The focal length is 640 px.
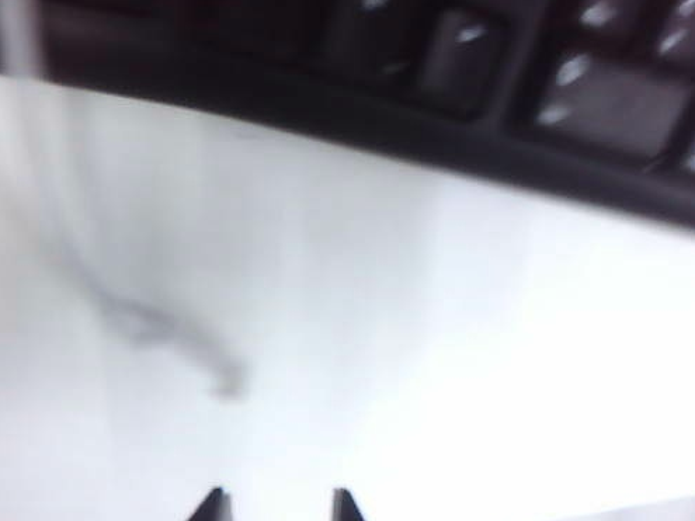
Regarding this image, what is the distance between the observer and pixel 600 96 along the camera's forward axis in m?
0.129

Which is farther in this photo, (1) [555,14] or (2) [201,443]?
(2) [201,443]

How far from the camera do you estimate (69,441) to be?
143 mm

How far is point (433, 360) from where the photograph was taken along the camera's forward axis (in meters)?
0.160

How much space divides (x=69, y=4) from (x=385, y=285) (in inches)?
3.39

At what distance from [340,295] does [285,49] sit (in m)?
0.058

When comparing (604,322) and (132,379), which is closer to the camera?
(132,379)

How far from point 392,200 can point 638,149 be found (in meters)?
0.054

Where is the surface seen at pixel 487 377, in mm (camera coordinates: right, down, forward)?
(36, 30, 166)

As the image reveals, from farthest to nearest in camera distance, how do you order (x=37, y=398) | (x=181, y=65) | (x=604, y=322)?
(x=604, y=322) > (x=37, y=398) > (x=181, y=65)

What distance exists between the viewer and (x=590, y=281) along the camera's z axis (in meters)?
0.164

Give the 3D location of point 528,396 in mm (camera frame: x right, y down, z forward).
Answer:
(48, 36, 171)

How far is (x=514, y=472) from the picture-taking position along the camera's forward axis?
178 mm

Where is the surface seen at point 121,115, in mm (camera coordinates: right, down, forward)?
(-45, -29, 125)

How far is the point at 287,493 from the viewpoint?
0.531 ft

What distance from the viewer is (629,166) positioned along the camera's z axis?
0.141 meters

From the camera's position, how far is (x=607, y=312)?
0.553 feet

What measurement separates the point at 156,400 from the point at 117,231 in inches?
1.60

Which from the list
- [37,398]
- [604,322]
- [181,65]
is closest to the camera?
[181,65]

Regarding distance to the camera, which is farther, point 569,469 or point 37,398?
point 569,469

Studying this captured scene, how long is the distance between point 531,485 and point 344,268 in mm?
88

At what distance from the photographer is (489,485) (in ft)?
0.582
